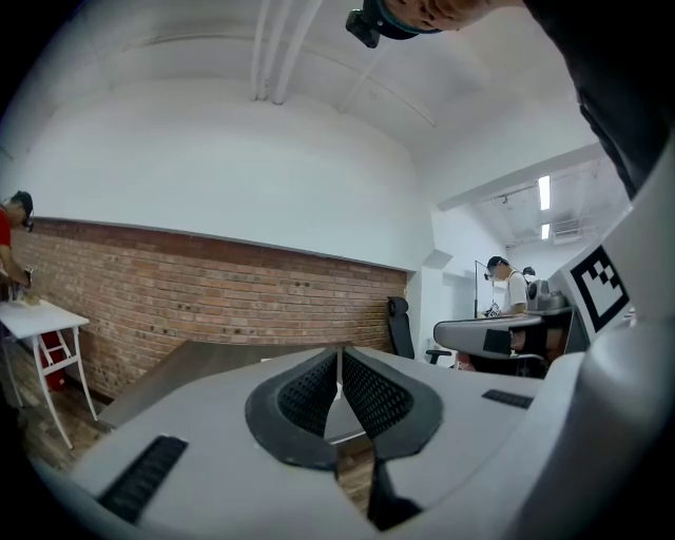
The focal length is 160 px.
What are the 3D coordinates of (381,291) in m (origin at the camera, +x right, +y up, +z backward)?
(0.393, -0.231, -1.468)

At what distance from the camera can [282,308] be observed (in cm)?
104.9

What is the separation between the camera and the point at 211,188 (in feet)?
2.595

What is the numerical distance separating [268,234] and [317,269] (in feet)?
1.472

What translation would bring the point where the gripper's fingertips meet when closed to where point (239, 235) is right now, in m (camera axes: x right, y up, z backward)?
(-0.612, 0.245, -0.751)

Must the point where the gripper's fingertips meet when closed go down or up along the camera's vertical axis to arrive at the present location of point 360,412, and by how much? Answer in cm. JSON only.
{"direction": "down", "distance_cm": 3.4}

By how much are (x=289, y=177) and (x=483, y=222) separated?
171.68 inches

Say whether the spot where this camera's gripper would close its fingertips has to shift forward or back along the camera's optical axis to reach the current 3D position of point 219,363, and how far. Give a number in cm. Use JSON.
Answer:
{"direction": "forward", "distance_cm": 47.8}

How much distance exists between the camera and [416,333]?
139.9cm

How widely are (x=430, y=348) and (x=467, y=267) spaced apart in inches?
62.96

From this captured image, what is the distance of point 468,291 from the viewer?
2.186 m

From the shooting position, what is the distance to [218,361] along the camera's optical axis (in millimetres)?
606

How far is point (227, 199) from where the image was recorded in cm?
83.6

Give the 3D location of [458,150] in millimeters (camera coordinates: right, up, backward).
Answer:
(1336, 1324, -1299)

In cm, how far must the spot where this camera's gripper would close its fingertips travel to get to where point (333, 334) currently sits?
118.8

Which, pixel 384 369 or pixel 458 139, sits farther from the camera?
pixel 458 139

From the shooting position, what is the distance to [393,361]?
8.3cm

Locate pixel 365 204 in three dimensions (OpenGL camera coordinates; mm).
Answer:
(225, 555, -1328)

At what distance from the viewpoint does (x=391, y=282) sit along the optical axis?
1.547m

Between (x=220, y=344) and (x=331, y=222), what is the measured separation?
113.6 centimetres

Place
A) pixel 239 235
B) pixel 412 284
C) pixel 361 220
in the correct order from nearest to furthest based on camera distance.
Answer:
pixel 239 235 → pixel 361 220 → pixel 412 284

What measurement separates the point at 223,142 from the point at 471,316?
3809 millimetres

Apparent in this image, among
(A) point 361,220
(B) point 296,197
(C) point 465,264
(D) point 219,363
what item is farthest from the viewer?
(C) point 465,264

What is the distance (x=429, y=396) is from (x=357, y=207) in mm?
1357

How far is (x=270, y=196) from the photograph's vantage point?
0.970 m

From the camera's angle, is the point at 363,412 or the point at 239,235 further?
the point at 239,235
